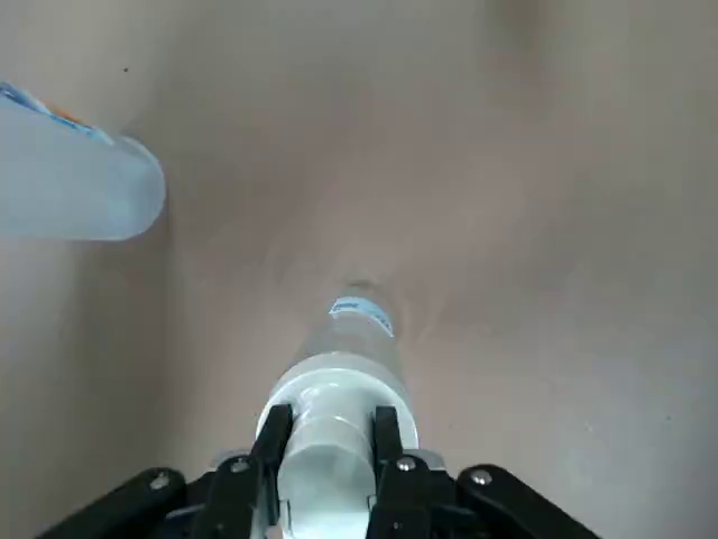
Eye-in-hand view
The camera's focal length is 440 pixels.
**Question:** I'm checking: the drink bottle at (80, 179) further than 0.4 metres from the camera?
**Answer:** no

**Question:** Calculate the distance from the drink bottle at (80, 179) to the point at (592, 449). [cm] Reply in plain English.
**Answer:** The estimated distance from the point at (592, 449) to the drink bottle at (80, 179) is 45 centimetres.

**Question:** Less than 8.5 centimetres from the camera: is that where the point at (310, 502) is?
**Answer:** no

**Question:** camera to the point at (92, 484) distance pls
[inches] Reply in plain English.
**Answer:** The estimated depth of the point at (92, 484) from the camera is 15 inches.

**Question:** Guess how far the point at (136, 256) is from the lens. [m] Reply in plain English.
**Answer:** The point at (136, 256) sits 0.37 metres from the camera.

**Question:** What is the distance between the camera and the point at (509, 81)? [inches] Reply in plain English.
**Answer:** From the lens, the point at (509, 81) is about 14 inches away.

